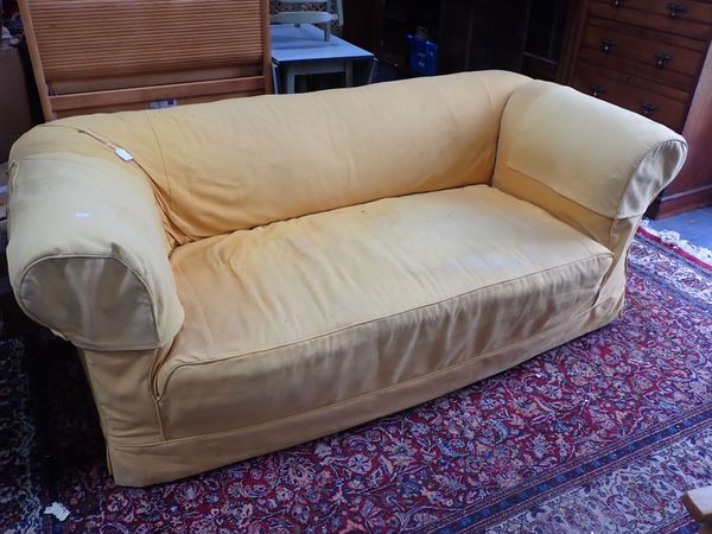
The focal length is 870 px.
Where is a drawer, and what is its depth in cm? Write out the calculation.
Pixel: (643, 52)
Endpoints: (584, 37), (700, 67)
Apparent span = √((700 - 584)² + (67 - 37)²) = 120 px
Physical span ≈ 52.0 cm
Depth = focal length × physical span / apparent span = 870 × 52.0 / 120 = 377.0 cm
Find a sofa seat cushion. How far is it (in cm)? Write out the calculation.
Pixel: (363, 303)
Endpoints: (157, 370), (595, 242)
Apparent span = √((595 - 157)² + (370 - 242)²) = 456 px
Physical span ≈ 131.4 cm
Depth = focal length × physical span / apparent span = 870 × 131.4 / 456 = 250.7 cm
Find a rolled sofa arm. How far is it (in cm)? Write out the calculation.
Pixel: (90, 252)
Endpoints: (21, 140), (145, 347)
Apparent span = √((145 - 21)² + (347 - 140)²) = 241 px
Physical span ≈ 57.8 cm
Depth = focal length × physical span / apparent span = 870 × 57.8 / 241 = 208.7 cm
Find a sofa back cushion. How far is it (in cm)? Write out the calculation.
Pixel: (312, 150)
Endpoints: (59, 121), (497, 125)
Apparent span = √((497 - 59)² + (125 - 121)²) = 438 px
Physical span ≈ 142.0 cm
Depth = focal length × physical span / apparent span = 870 × 142.0 / 438 = 282.1 cm
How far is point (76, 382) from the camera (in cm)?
273.7
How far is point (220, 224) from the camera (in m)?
2.734
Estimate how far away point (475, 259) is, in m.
2.630
